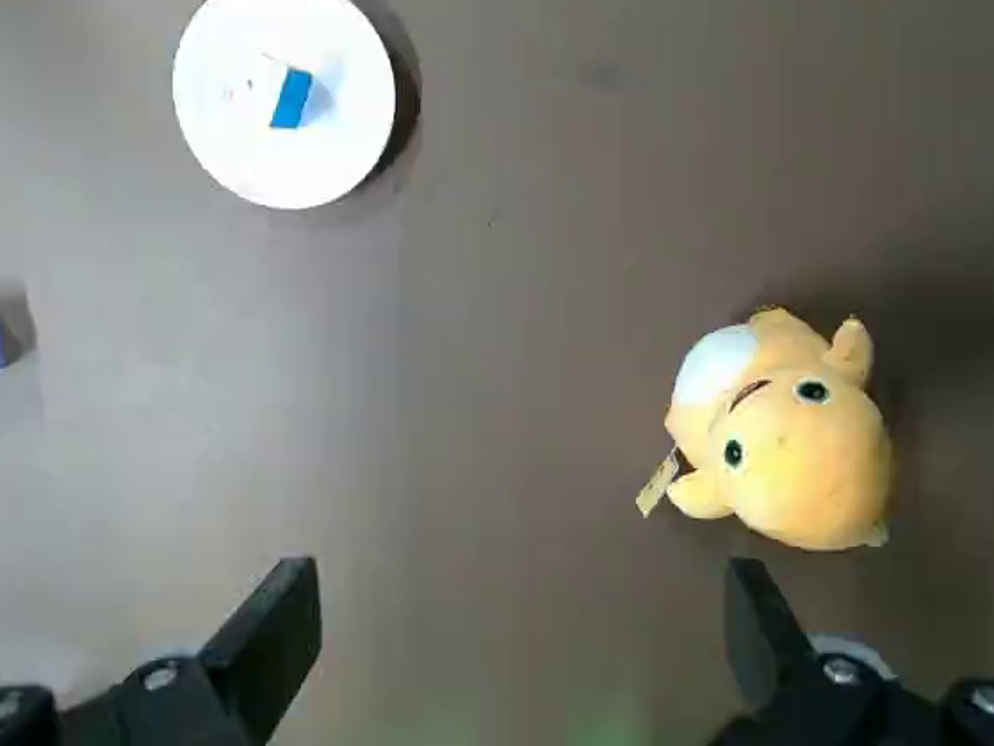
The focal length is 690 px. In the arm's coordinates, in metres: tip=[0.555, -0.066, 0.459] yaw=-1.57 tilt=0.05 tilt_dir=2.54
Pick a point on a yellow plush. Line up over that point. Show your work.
Yellow plush: at (775, 424)
Going straight down, the gripper lands at: (575, 301)
Error right in the picture ≈ 0.122 m
Error up in the picture ≈ -0.046 m
Picture right, in the arm's axes = (cos(yaw), sin(yaw)) = (cos(-1.57), sin(-1.57)) = (0.001, -1.000)
Picture up, in the arm's axes = (-sin(yaw), cos(yaw)) = (1.000, 0.001)
Move = error right · picture right + error up · picture up = 0.122 · (0.001, -1.000) + (-0.046) · (1.000, 0.001) = (-0.046, -0.122) m
New position = tip + move = (0.555, -0.066) + (-0.046, -0.122) = (0.509, -0.188) m
Length of the move = √((-0.046)² + (-0.122)²) = 0.130 m
Lined up to begin with (within 0.02 m)? 0.130 ≥ 0.02, so no
